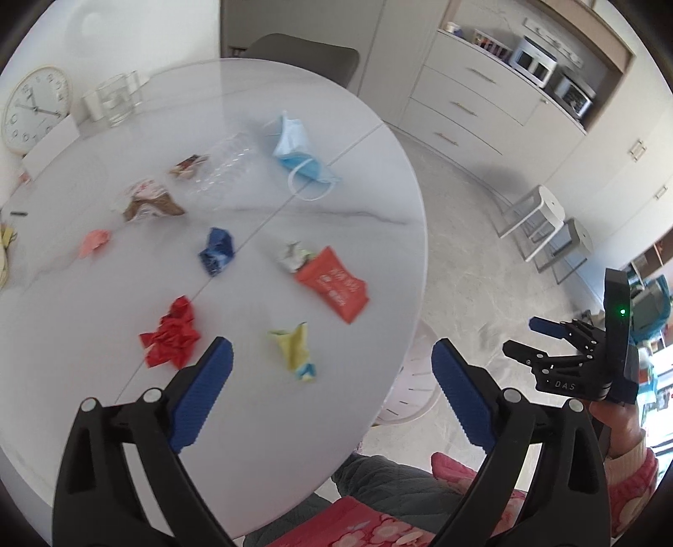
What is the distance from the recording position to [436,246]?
135.3 centimetres

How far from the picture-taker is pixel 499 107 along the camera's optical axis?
1.19m

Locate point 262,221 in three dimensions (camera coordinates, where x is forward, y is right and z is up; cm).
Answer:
(33.6, -9.4, 7.0)

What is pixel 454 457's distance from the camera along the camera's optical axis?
2.880ft

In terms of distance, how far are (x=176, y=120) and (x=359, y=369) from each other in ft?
1.95

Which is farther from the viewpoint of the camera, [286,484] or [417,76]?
[417,76]

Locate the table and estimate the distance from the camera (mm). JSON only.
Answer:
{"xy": [370, 236], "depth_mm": 354}

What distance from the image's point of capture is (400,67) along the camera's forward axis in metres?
1.36

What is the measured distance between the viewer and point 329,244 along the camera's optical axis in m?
0.34

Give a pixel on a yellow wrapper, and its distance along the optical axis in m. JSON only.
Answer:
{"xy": [296, 349], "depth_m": 0.251}

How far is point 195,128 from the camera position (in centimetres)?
41.1

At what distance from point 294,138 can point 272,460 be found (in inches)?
18.62

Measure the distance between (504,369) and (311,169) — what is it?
54.74 inches

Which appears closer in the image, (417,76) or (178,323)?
(178,323)

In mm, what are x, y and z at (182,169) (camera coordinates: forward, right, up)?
(335, -234, 164)

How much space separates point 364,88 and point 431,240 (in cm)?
133.5

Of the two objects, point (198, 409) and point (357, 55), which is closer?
point (198, 409)

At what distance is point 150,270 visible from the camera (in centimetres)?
27.7

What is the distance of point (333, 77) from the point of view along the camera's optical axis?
0.58 m

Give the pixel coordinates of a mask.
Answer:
(296,152)
